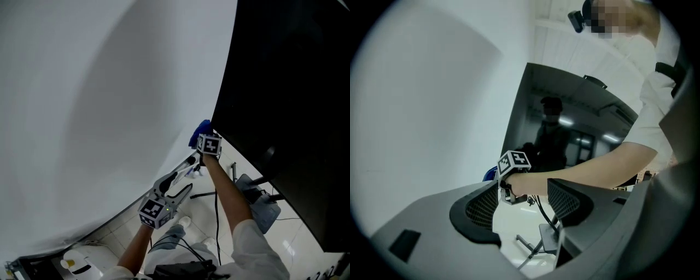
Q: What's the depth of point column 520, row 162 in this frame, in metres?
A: 0.234 meters.
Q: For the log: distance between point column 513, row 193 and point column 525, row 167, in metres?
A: 0.091 meters.
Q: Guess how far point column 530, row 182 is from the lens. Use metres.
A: 0.203 meters.
